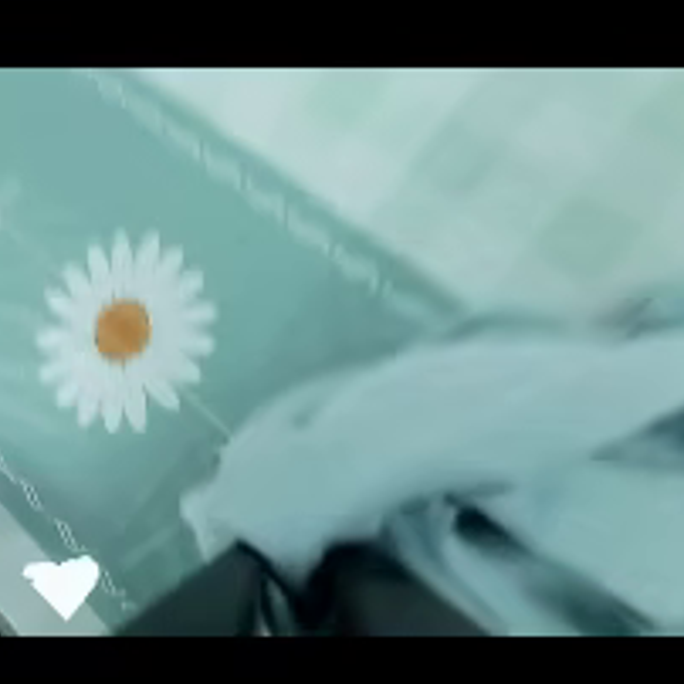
From the viewpoint of this photo, the spot at pixel (672, 198) is 35 centimeters away.
From the viewpoint of this photo, the spot at pixel (668, 225) is 35 centimeters away.
From the viewpoint of this photo, the spot at pixel (15, 323) is 44 centimeters away.
